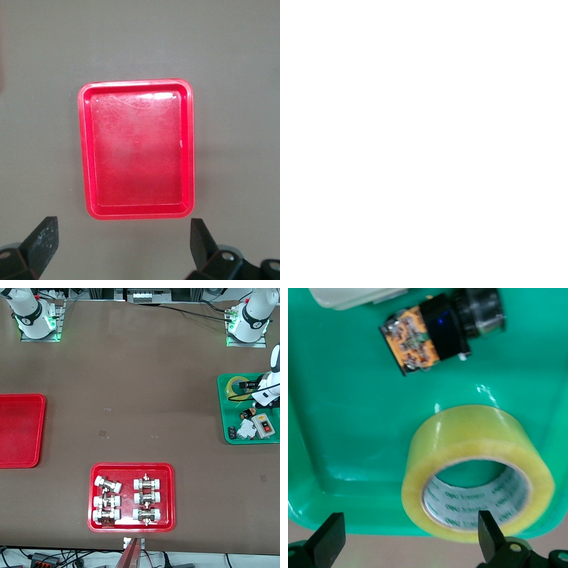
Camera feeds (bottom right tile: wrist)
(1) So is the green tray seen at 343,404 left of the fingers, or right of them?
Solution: Left
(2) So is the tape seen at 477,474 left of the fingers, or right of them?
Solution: Right
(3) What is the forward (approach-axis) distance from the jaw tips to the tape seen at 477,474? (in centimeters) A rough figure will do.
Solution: 6 cm
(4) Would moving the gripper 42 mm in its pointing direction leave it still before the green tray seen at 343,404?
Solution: No
